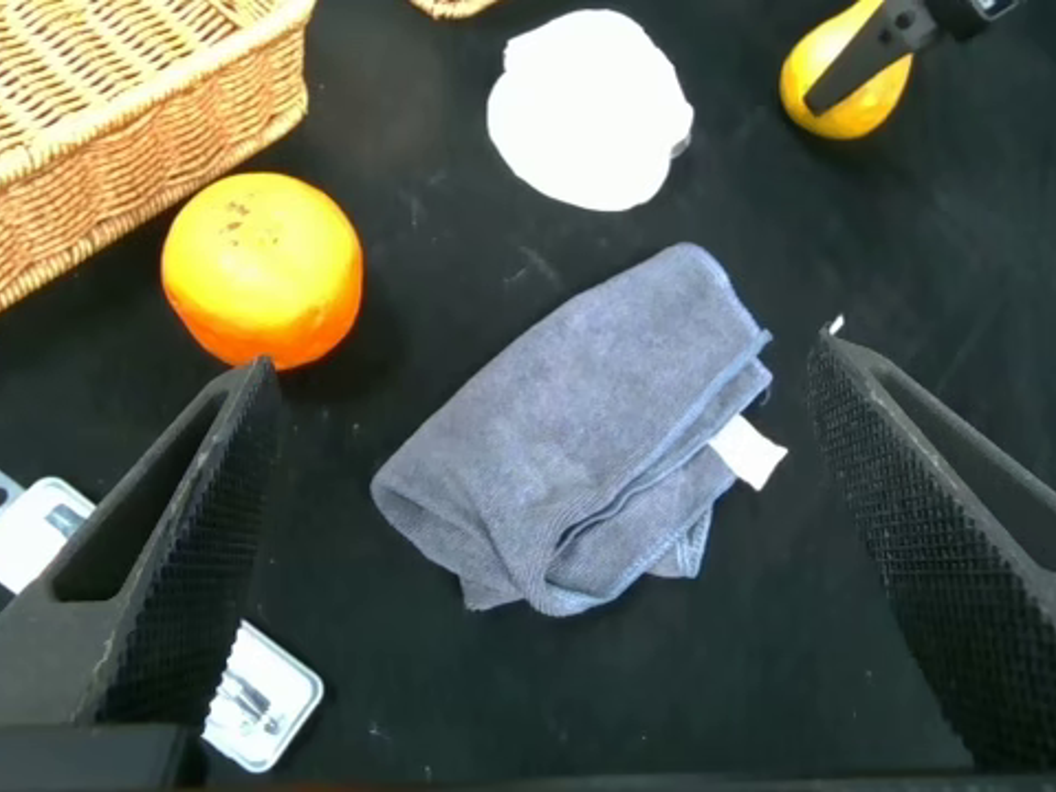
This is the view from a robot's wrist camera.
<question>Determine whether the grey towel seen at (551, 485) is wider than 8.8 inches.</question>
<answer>No.</answer>
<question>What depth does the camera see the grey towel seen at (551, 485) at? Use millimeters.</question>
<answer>270 millimeters.</answer>
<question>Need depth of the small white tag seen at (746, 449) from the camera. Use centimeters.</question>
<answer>30.9 centimeters.</answer>
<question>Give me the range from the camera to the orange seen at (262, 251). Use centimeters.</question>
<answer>23.5 centimeters.</answer>
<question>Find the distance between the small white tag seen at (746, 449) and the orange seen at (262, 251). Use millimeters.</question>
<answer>214 millimeters.</answer>
